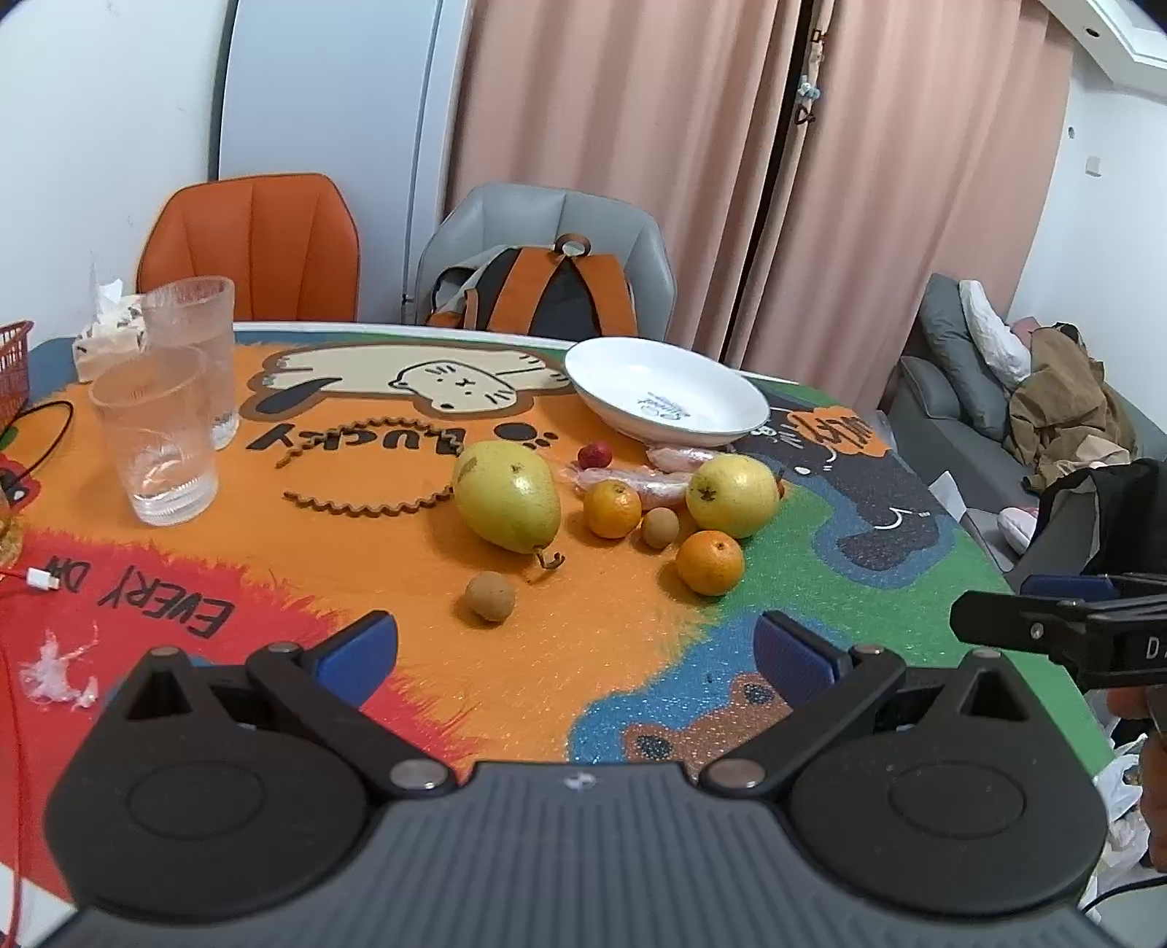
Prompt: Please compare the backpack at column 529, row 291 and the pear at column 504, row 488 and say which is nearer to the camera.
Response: Should be the pear.

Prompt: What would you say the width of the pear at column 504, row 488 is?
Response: It measures about 7.2 cm.

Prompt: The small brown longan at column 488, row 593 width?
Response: It's about 2.8 cm across.

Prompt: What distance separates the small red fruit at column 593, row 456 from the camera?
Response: I'd estimate 42.1 cm.

